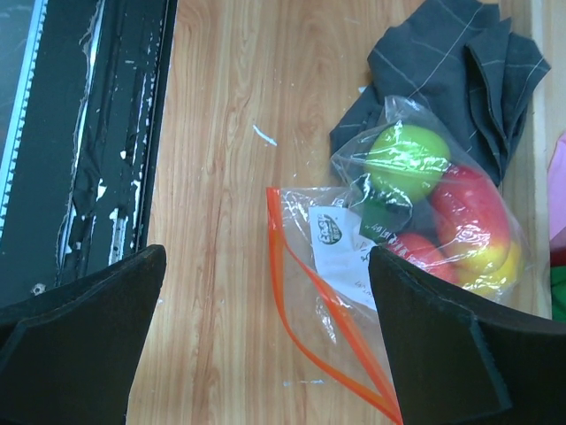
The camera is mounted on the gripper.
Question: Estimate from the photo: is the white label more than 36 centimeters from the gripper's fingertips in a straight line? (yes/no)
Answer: no

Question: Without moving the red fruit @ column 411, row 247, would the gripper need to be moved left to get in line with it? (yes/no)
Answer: no

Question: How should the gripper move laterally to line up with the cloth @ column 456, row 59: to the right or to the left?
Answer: right

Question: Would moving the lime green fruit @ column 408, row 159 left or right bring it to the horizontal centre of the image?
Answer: left

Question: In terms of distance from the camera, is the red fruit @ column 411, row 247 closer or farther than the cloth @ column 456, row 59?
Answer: closer

